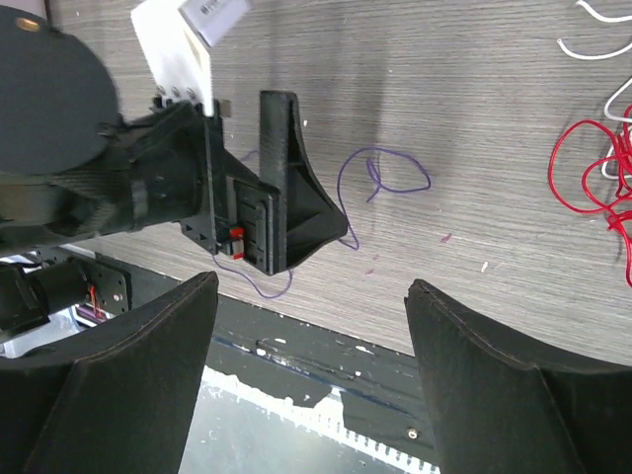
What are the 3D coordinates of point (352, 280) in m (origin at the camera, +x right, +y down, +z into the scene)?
(0.031, 0.040, 0.350)

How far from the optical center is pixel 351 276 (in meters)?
0.349

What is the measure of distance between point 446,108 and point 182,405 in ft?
0.835

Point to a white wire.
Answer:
[592,57]

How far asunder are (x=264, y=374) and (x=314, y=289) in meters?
0.130

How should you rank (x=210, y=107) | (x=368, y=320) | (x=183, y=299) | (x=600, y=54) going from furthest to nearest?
(x=368, y=320), (x=600, y=54), (x=210, y=107), (x=183, y=299)

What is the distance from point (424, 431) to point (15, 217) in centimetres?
35.1

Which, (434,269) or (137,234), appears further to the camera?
(137,234)

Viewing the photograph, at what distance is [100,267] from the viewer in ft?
1.676

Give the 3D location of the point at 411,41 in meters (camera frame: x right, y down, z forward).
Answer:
(0.067, -0.140, 0.276)

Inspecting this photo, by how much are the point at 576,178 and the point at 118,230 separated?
281 millimetres

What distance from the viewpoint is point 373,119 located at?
303 millimetres

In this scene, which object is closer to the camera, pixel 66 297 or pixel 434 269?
pixel 434 269

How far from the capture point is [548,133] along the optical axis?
253 mm

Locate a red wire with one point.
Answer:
(621, 163)

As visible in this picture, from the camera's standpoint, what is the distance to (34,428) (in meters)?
0.057

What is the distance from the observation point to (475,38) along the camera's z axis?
257 millimetres

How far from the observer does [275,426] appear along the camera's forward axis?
0.444 m

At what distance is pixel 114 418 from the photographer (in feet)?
0.244
